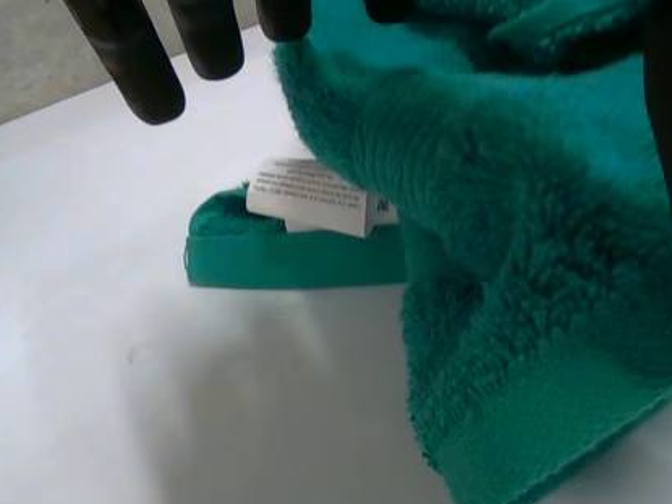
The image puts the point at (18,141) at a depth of 56.1 cm.
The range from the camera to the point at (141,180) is 37.6 cm.
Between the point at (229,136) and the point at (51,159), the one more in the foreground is the point at (229,136).
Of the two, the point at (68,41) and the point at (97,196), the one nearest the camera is the point at (97,196).
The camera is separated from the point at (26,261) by 32.3 cm.
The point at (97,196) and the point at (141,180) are 2.5 cm apart.
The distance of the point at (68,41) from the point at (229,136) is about 35.5 cm.
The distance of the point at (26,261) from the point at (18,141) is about 28.1 cm.
